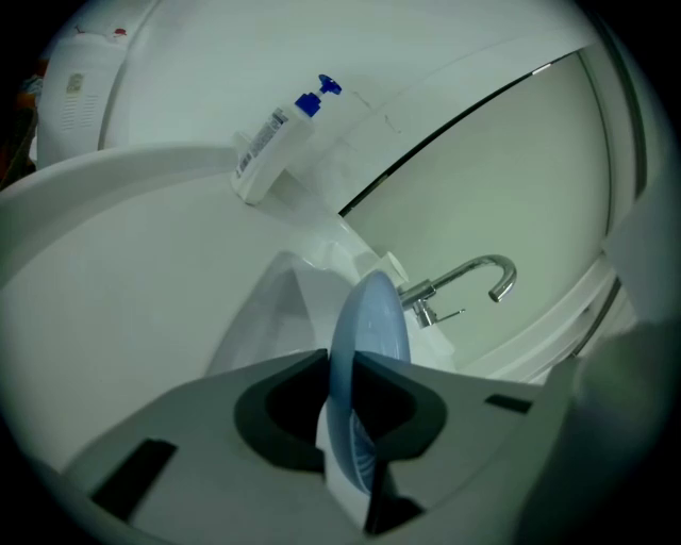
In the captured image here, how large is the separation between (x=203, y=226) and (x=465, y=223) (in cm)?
65.5

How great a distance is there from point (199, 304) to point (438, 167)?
0.574m

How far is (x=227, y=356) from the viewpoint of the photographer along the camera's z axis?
10.1cm

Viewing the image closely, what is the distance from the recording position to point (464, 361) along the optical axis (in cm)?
98.3

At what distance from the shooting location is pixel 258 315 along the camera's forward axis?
0.152 m

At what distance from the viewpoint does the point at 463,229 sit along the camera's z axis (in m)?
0.457

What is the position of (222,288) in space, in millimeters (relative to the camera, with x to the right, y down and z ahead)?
(-98, 13, 118)

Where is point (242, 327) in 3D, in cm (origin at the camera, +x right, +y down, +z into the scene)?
(-8.6, 4.8, 12.6)

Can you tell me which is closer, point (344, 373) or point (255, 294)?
point (344, 373)

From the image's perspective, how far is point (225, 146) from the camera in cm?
19.0

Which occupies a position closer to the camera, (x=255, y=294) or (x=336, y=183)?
(x=255, y=294)

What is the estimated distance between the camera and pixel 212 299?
106 millimetres

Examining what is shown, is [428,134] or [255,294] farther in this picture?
[428,134]

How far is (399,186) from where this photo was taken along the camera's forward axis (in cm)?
40.6

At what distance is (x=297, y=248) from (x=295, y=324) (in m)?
0.112

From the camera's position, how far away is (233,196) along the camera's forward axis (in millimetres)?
186

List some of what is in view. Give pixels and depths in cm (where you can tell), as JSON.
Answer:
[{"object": "blue plate", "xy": [371, 320]}, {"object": "white sink", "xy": [128, 277]}, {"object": "soap bottle", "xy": [275, 145], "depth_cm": 15.9}, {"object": "curved faucet", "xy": [465, 268], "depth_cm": 29.6}]

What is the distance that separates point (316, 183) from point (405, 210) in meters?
0.290
